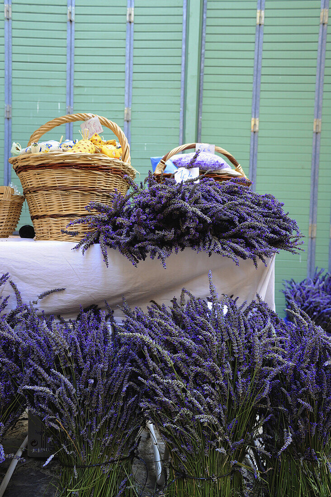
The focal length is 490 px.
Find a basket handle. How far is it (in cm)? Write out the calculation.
Location: (84, 118)
Edge pixels: (38, 128), (126, 137)
Size in the image = sqrt((126 - 38)**2 + (137 - 128)**2) = 88 px
Real size ~ 29.0 cm
Distance from the camera = focal length * real size / size in the image = 490 * 29.0 / 88 = 161.5 cm
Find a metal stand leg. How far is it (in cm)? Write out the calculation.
Location: (156, 455)
Edge pixels: (149, 421), (161, 485)
Size in the image = sqrt((161 - 149)**2 + (485 - 421)**2) = 65 px
Real size ~ 19.8 cm
Distance from the camera = focal length * real size / size in the image = 490 * 19.8 / 65 = 149.3 cm
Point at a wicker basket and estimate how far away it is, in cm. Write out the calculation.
Location: (69, 181)
Edge pixels: (30, 213), (124, 135)
Size in the image = sqrt((124 - 30)**2 + (213 - 135)**2) = 122 px
Real size ~ 37.1 cm
Distance from the camera = focal length * real size / size in the image = 490 * 37.1 / 122 = 149.0 cm
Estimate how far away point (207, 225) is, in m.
1.353
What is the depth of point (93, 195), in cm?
150.0
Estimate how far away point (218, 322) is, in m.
1.184
